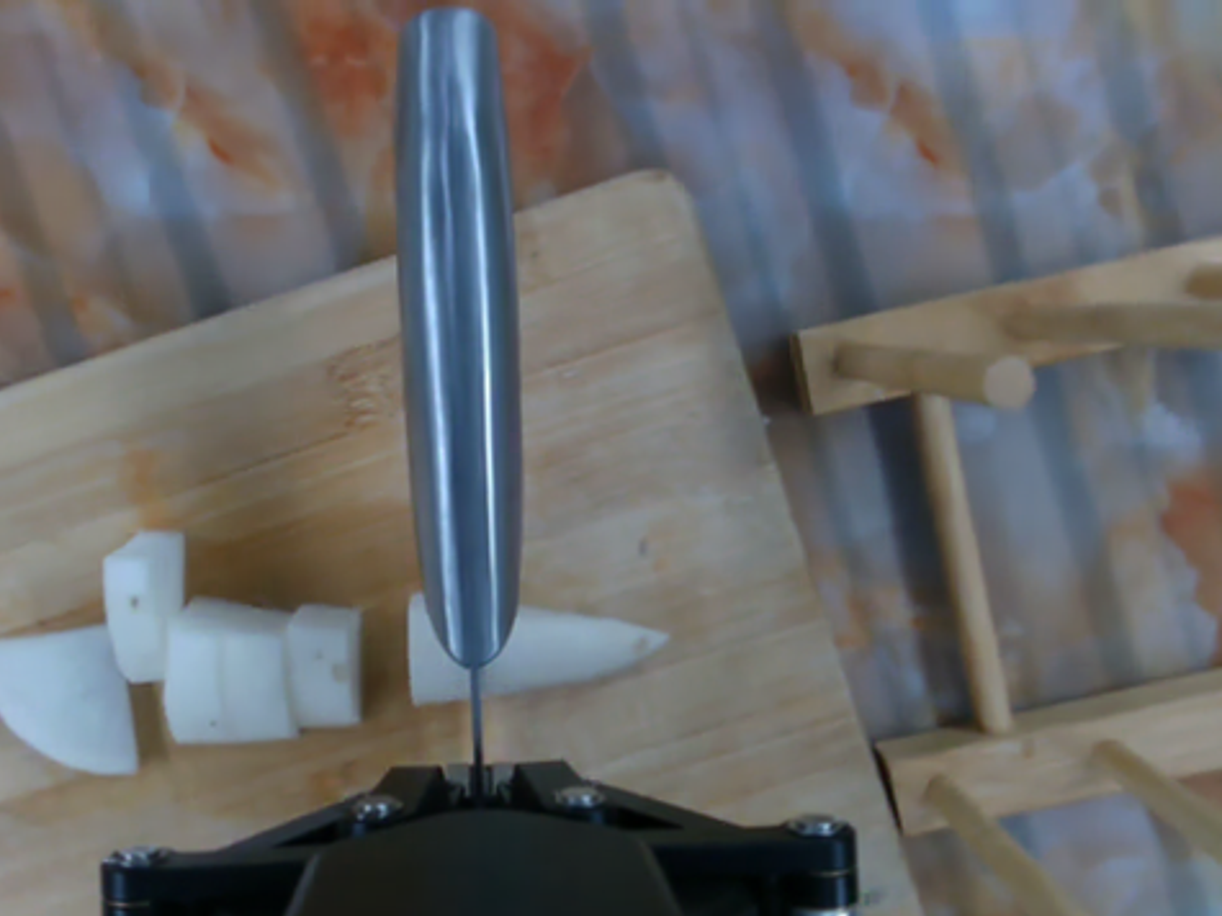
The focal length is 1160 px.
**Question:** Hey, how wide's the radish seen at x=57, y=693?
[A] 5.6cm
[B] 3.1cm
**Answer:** [B]

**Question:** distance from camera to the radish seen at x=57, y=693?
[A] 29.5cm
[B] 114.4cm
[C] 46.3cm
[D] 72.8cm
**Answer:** [A]

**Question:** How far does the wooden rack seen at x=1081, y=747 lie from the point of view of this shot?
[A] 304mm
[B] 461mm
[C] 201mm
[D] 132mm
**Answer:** [A]

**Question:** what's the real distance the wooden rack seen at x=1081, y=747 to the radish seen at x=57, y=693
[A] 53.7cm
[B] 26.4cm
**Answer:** [B]

